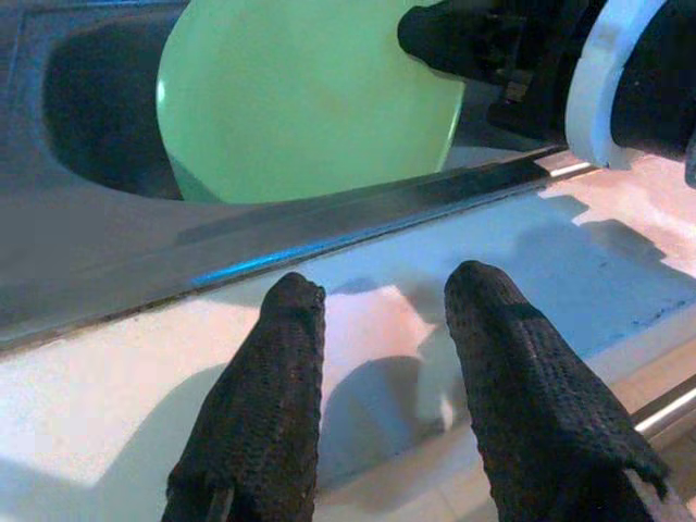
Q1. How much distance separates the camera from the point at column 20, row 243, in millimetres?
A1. 143

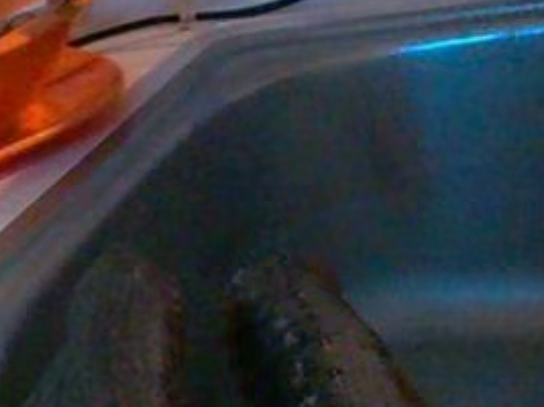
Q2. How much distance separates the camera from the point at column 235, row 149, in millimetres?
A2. 410

